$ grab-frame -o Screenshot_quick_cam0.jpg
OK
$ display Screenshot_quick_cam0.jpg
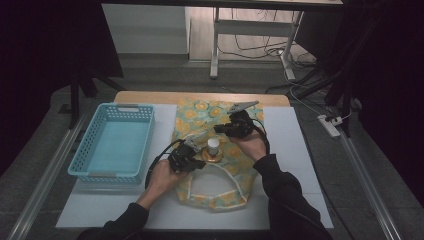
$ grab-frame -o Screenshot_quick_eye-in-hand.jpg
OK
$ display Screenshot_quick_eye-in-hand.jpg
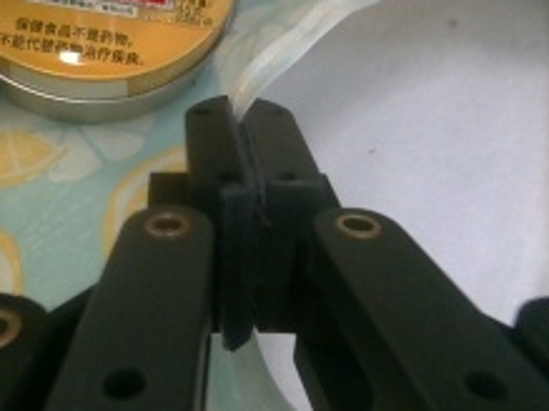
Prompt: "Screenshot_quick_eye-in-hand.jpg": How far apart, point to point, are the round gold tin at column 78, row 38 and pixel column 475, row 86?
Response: Around 4.5 inches.

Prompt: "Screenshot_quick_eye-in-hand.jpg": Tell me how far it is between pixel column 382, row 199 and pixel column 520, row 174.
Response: 1.8 inches or so.

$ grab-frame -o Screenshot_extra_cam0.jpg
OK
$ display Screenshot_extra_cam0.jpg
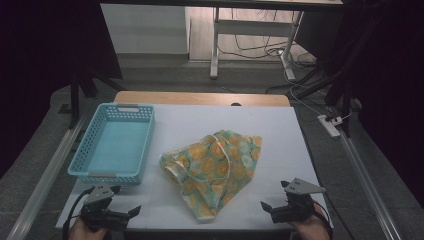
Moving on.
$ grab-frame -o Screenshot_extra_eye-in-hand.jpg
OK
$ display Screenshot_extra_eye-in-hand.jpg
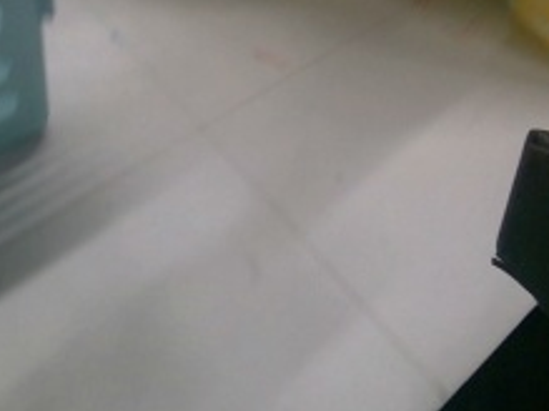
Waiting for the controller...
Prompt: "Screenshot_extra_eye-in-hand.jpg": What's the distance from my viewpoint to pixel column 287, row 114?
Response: Estimated at 7.6 inches.

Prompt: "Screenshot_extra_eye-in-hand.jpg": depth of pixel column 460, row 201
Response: That's 7.6 inches.

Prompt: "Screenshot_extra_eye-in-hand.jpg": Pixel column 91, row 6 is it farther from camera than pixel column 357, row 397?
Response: Yes.

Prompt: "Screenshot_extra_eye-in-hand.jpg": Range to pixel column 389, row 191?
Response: Maybe 7.4 inches.

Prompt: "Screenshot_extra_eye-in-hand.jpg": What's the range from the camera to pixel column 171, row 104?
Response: I'd estimate 7.2 inches.

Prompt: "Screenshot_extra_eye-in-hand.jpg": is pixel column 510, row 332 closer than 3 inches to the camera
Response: No.

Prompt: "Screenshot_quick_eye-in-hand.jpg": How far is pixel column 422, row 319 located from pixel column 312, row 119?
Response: They're about 3.5 inches apart.

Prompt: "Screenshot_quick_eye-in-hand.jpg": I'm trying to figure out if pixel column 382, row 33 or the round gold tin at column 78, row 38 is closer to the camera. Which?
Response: Closer: the round gold tin at column 78, row 38

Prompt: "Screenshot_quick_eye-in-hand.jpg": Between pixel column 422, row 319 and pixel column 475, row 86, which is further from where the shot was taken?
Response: Pixel column 475, row 86, it's more distant.

